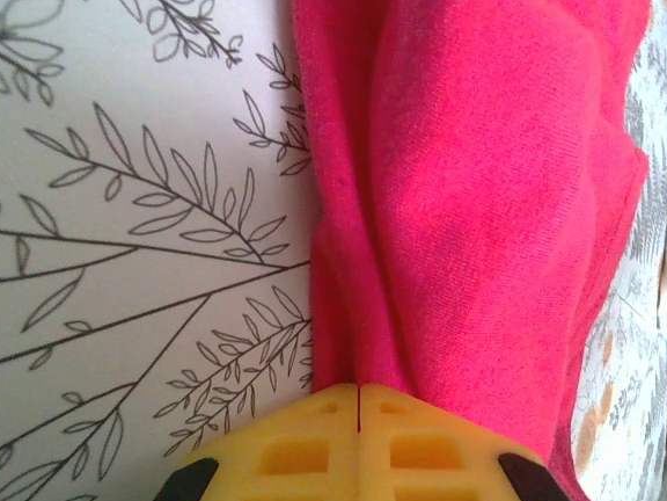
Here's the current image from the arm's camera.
Q: ok so the red-pink shirt at x=495, y=195 and pixel x=43, y=101, which one is further away from the camera in this shot
A: red-pink shirt at x=495, y=195
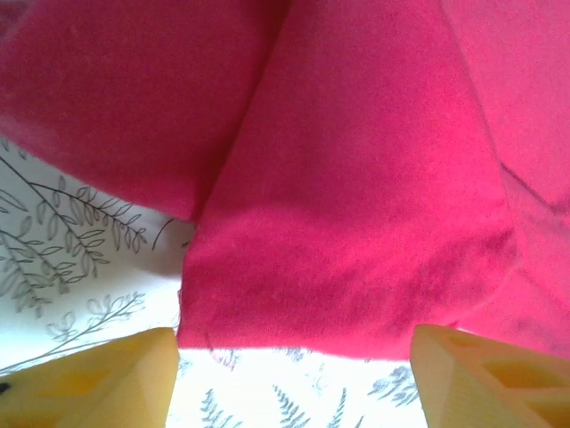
Q: ok so the leafy tabletop at x=71, y=267 and pixel x=478, y=320, which one is further away from the camera in this shot
A: pixel x=478, y=320
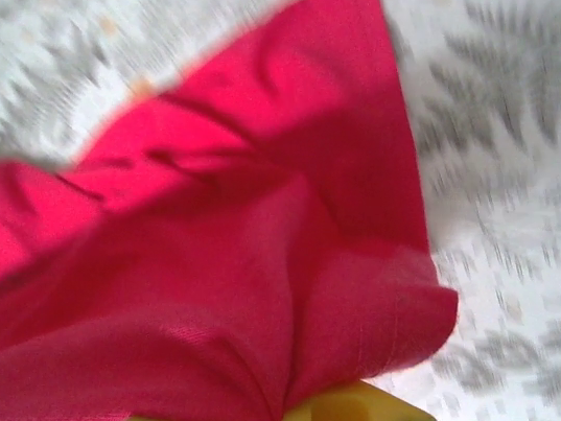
Q: ok so pixel x=358, y=69 and pixel x=526, y=419, which one is further away from the camera in this shot
A: pixel x=358, y=69
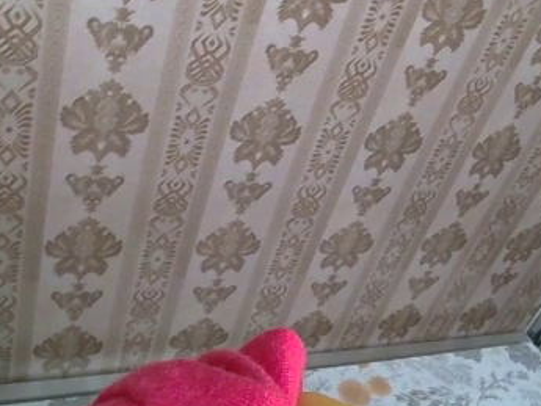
Q: ok so pixel x=18, y=16 and pixel x=482, y=119, which one is further away from the camera in this shot
A: pixel x=482, y=119
